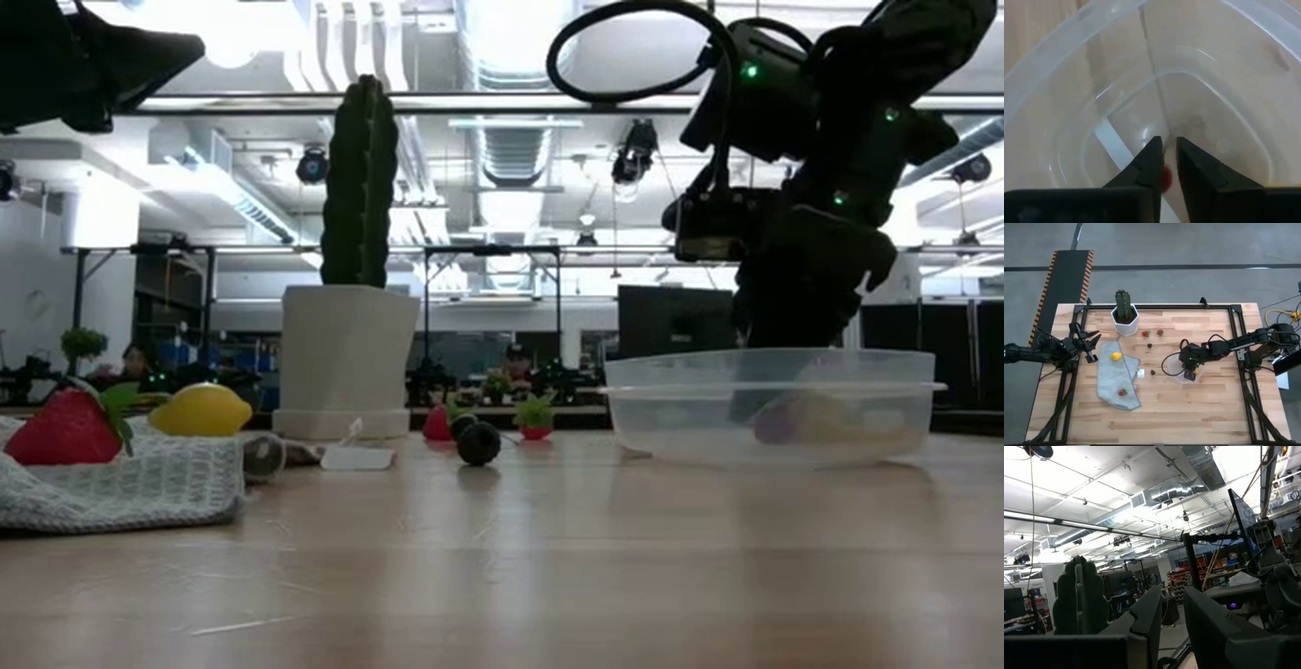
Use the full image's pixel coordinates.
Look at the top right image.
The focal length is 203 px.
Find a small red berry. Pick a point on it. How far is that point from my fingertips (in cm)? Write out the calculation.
Where the fingertips would meet: pixel (1174, 145), depth ≈ 10.9 cm
Small red berry: pixel (1168, 177), depth ≈ 13.0 cm
Ahead = object depth - fingertip depth = 13.0 - 10.9 = 2.1 cm
Right of the fingertips ≈ -0.2 cm
Down from the fingertips ≈ 2.4 cm
Straight-line distance = √(ahead² + right² + down²) = √(2.1² + (-0.2)² + 2.4²) = 3.2 cm
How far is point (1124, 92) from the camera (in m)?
0.141
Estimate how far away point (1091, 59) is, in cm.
14.6
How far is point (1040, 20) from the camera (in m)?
0.154
